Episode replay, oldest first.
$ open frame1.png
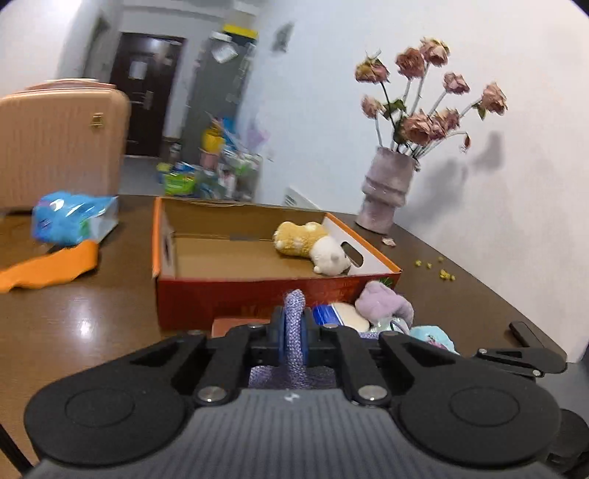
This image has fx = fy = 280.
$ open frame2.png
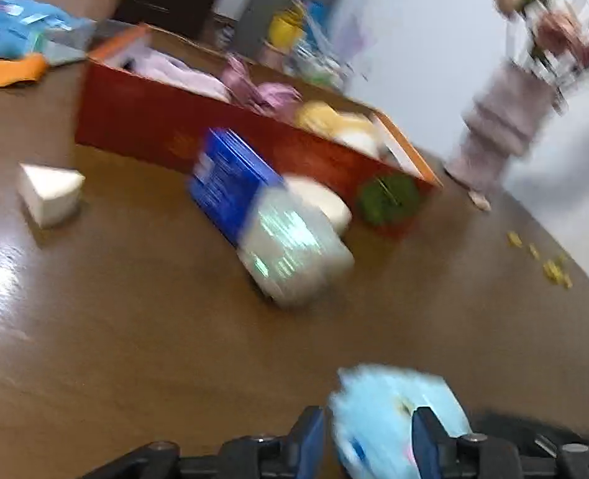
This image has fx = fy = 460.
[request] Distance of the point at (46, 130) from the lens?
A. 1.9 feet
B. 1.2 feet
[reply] B
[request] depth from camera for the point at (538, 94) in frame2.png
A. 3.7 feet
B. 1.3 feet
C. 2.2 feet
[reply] C
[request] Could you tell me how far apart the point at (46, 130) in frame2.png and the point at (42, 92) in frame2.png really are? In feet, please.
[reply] 0.3 feet.
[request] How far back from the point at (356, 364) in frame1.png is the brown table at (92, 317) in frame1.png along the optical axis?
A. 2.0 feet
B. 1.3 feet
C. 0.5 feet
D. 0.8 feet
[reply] C
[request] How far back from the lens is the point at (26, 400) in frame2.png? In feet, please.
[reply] 0.5 feet.
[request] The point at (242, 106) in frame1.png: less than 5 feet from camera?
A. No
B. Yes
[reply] A
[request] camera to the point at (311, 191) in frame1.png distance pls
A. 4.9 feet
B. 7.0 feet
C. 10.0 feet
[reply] A
